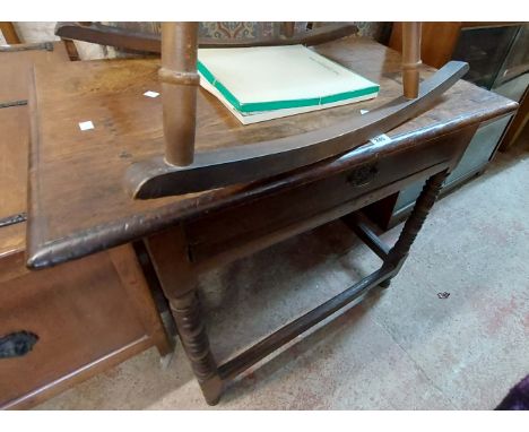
> The table top located at column 136, row 135 length?
81.2 centimetres.
> Using depth, how far is the table top located at column 136, row 135 from the green bound document located at column 277, row 81?
Around 28.1 centimetres.
> Measure the green bound document located at column 277, row 81 for me, longest side.
Somewhere around 34.4 centimetres.
